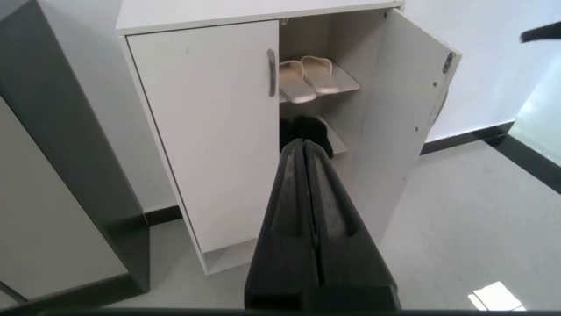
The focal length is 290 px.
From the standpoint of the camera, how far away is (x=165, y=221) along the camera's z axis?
1.046m

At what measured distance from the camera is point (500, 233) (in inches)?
39.83

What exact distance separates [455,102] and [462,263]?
631 millimetres

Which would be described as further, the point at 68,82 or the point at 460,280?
the point at 460,280

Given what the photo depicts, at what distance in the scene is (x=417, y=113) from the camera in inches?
21.99

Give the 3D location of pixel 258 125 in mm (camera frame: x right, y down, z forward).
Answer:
(-41, -74, 583)

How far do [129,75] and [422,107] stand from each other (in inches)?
25.49

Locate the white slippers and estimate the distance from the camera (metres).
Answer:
(312, 78), 0.679 metres

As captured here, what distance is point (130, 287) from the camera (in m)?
0.811

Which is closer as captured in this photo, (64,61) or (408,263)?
(64,61)

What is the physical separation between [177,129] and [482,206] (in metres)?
1.107

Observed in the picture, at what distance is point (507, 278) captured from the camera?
2.975 ft

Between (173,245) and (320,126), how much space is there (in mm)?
618

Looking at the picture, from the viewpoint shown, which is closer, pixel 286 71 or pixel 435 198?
pixel 286 71

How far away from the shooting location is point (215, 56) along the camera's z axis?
464 millimetres

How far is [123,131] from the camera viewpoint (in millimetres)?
782

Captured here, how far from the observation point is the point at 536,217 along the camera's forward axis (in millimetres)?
1060

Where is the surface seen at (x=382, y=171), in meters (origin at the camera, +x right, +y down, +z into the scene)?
(0.256, 0.023, 0.723)
